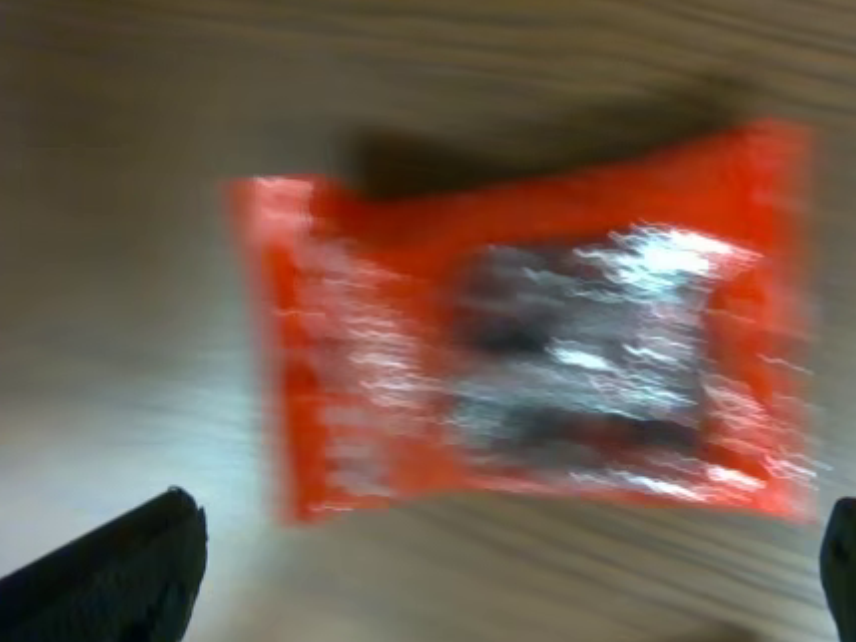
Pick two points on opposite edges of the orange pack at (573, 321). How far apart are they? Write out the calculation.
True span ≈ 16.2 cm
Opposite edges: (265, 326), (802, 319)
Span in pixels = √((802 - 265)² + (326 - 319)²) = 537 px
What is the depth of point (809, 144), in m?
0.174
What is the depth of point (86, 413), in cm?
28.6
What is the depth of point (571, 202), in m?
0.173
